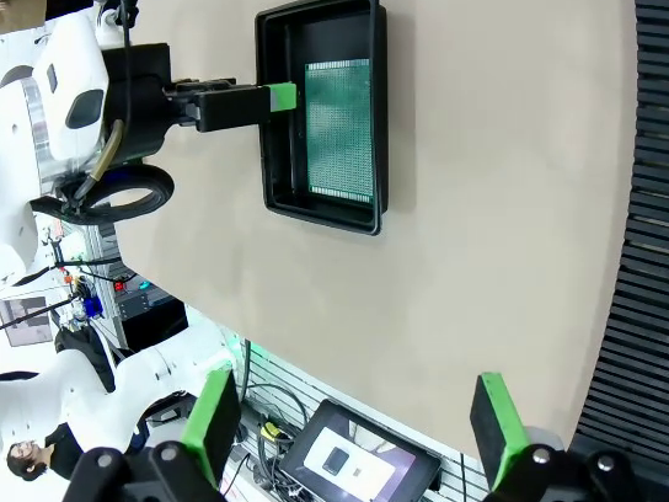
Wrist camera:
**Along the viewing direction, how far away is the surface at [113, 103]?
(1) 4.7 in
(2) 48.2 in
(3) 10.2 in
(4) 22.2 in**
3

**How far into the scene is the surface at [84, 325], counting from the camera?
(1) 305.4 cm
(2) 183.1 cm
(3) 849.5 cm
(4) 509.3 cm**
2

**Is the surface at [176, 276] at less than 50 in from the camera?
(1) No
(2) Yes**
2

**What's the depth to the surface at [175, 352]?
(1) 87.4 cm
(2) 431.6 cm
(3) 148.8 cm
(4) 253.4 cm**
1

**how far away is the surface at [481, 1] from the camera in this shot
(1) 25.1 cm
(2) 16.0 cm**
1

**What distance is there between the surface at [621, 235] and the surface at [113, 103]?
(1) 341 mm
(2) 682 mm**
1

